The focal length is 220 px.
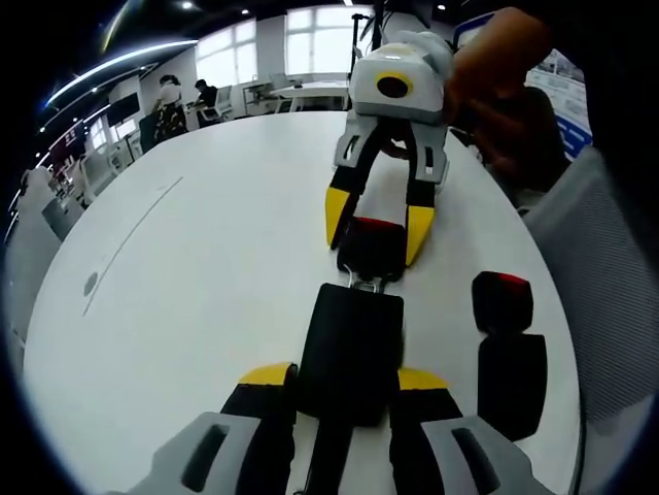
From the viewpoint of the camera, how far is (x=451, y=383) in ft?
0.376

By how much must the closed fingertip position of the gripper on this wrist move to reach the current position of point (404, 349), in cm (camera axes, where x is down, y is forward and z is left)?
(-0.1, 1.7, -4.0)

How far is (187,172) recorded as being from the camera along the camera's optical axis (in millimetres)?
310

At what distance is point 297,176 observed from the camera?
0.883 ft

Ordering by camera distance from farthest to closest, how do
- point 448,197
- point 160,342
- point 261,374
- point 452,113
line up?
point 448,197 → point 452,113 → point 160,342 → point 261,374

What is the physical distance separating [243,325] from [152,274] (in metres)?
0.132

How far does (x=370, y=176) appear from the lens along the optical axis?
270 mm

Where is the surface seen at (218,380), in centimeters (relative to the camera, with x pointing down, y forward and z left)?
(7.8, 11.4, 8.0)

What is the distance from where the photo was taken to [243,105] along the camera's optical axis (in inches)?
129.44

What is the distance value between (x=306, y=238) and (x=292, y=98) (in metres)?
2.072

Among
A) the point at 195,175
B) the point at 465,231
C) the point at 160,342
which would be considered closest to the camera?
the point at 160,342

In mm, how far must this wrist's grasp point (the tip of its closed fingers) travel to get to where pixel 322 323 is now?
28

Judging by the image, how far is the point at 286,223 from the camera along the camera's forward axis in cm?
20.8

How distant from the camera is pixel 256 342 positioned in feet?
0.437

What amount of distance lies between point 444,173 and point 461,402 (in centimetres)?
17.5

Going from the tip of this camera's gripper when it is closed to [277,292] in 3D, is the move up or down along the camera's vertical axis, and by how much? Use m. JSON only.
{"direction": "up", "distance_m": 0.036}

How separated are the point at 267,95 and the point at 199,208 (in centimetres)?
458.3

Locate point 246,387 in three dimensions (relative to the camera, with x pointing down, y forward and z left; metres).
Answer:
(0.053, 0.077, 0.040)

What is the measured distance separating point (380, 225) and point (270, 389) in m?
0.136

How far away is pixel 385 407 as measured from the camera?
10.6cm

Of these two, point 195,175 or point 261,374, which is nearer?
point 261,374

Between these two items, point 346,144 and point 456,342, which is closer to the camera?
point 456,342

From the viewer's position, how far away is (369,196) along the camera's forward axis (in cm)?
24.0

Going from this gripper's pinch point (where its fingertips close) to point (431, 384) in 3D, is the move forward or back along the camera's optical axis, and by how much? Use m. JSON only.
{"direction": "back", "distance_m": 0.035}

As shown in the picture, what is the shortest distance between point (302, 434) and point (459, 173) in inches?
15.23

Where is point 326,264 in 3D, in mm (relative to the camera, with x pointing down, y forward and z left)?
(1, 177, 10)

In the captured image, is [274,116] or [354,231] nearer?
[354,231]
